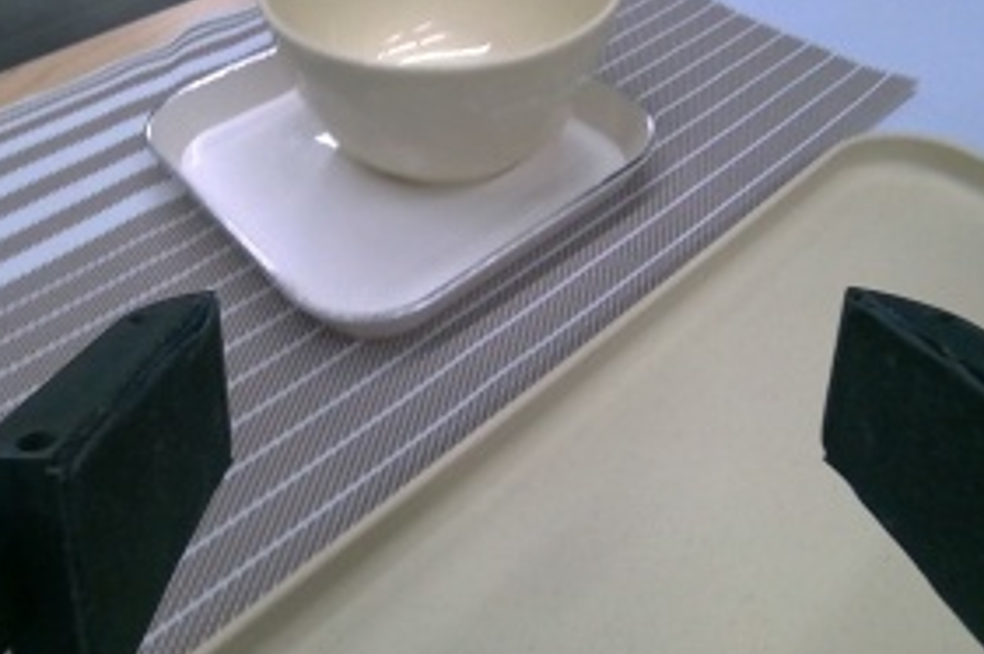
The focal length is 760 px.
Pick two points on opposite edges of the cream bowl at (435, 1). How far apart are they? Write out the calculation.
Real span ≈ 9.8 cm
Edges: (278, 40), (604, 40)
Span in pixels = 604 - 278 = 326 px
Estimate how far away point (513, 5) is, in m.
0.302
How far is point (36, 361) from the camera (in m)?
0.234
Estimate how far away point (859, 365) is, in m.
0.090
